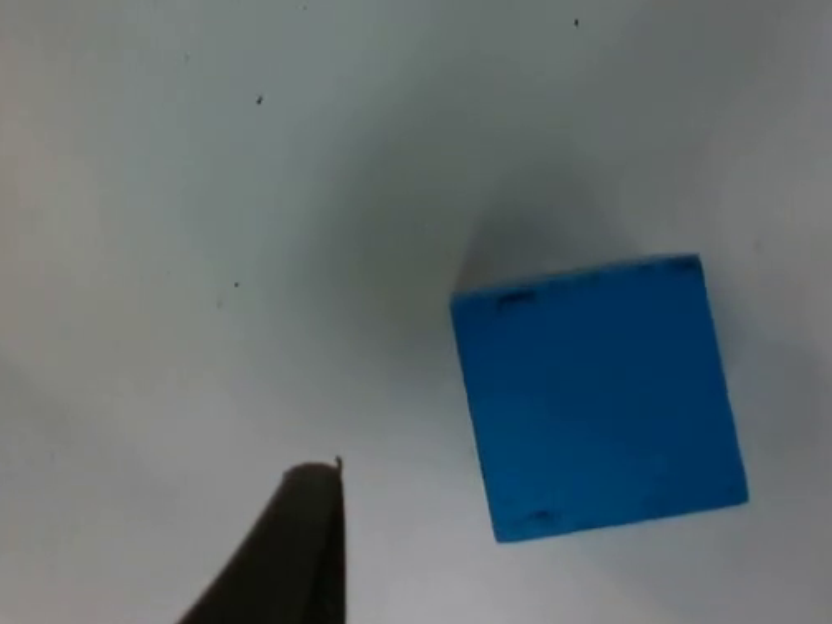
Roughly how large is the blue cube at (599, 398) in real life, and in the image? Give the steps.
True span ≈ 4.9 cm
Edge pixels: (576, 273), (622, 523)
Apparent span = √((622 - 576)² + (523 - 273)²) = 254 px
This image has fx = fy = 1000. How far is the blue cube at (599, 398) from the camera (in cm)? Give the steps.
Distance = focal length · true span / apparent span = 1000 · 4.9 / 254 = 19.3 cm
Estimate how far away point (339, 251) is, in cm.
25.2
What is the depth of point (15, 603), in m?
0.254
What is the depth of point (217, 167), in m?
0.254
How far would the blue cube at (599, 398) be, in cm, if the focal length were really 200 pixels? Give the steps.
Distance = focal length · true span / apparent span = 200 · 4.9 / 254 = 3.9 cm
